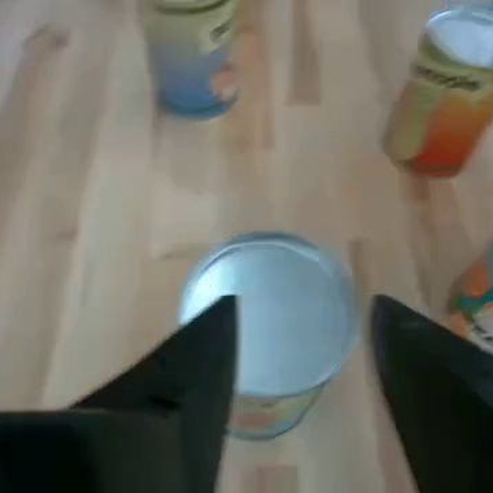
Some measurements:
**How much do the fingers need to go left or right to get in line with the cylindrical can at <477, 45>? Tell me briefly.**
Looks like 0.111 m right.

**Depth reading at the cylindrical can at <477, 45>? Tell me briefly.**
Estimated at 0.267 m.

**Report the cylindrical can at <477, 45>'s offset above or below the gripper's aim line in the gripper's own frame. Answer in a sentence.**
You need 0.074 m up.

